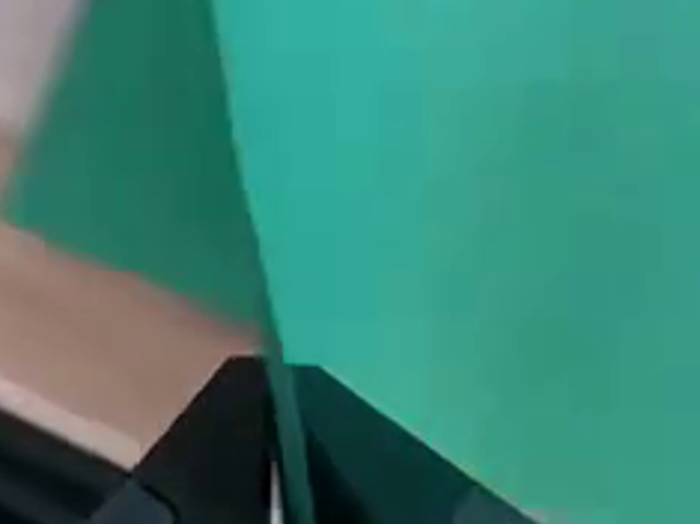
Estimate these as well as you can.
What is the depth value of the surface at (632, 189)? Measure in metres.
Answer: Somewhere near 0.18 meters.
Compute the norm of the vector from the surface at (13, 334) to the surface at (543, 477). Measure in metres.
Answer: Looks like 0.11 meters.
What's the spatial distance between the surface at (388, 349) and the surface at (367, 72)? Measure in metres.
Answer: It comes to 0.05 meters.
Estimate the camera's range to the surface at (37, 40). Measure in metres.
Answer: Approximately 0.17 meters.
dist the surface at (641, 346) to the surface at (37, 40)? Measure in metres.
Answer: Estimated: 0.12 meters.
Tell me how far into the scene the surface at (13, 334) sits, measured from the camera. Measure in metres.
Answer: 0.18 meters or so.
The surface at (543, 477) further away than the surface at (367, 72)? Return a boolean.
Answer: true
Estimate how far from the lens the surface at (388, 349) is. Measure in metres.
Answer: I'd estimate 0.18 meters.
